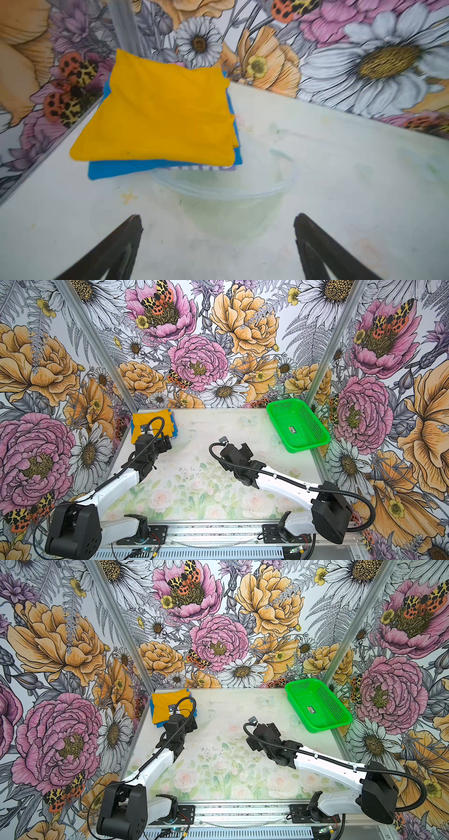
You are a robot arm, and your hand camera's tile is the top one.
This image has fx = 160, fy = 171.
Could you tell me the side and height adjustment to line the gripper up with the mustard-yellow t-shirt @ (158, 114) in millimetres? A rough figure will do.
left 96 millimetres, up 0 millimetres

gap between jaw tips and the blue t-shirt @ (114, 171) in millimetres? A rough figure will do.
roughly 202 millimetres

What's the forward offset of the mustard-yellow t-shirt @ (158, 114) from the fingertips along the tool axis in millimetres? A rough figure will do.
roughly 184 millimetres

